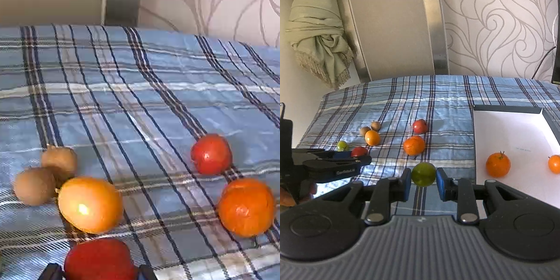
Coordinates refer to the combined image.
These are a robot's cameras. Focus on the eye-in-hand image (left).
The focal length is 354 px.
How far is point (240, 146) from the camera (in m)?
0.288
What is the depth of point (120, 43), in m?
0.393
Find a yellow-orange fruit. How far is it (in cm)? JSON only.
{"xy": [91, 205], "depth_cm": 19.5}
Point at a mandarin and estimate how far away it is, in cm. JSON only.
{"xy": [246, 206], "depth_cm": 19.9}
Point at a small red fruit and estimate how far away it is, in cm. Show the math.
Position in the image: (211, 153)
Opposite edges: (209, 133), (213, 176)
Apparent span = √((213 - 209)² + (176 - 133)²) = 43 px
Physical span ≈ 3.1 cm
Depth = focal length × physical span / apparent span = 354 × 3.1 / 43 = 25.5 cm
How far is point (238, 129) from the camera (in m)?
0.308
